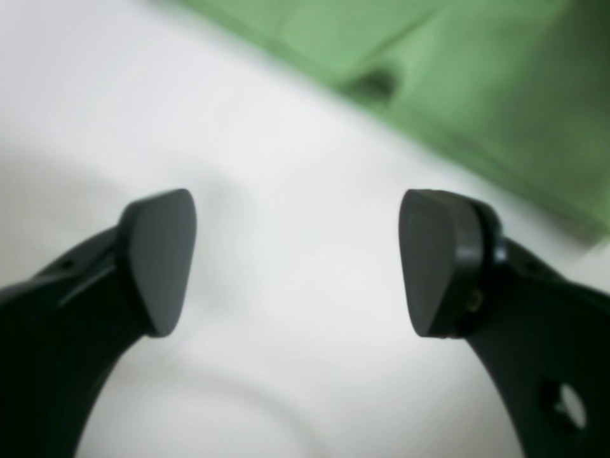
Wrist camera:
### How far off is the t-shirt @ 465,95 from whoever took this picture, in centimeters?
The camera is 23.0 cm from the t-shirt @ 465,95.

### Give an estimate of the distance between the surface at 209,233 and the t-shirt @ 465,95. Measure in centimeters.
They're about 19.3 cm apart.

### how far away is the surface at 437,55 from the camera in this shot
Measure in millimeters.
231 mm from the camera.

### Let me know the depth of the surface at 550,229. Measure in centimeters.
Around 23.2 cm.

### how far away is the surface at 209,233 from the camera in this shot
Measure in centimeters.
Its depth is about 22.7 cm.

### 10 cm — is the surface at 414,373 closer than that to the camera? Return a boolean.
false

